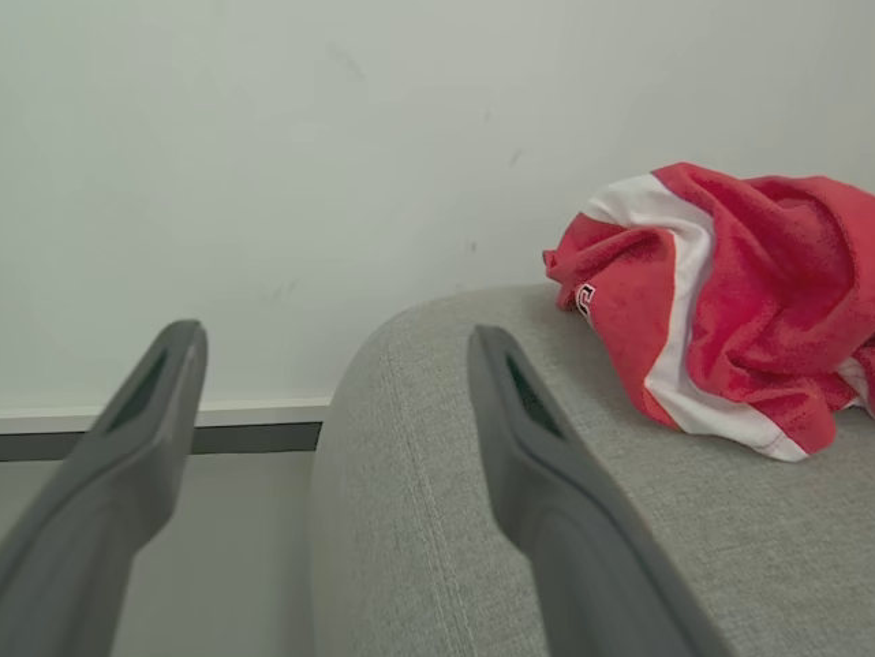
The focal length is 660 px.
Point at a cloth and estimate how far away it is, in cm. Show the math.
Location: (774, 291)
Opposite edges: (776, 458), (804, 178)
Size in pixels = sqrt((804 - 776)^2 + (458 - 178)^2) = 281 px
Physical size ≈ 11.1 cm
Distance = focal length * physical size / size in pixels = 660 * 11.1 / 281 = 26.1 cm
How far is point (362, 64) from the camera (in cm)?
56.8
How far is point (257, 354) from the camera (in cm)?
70.5
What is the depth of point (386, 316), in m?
0.69
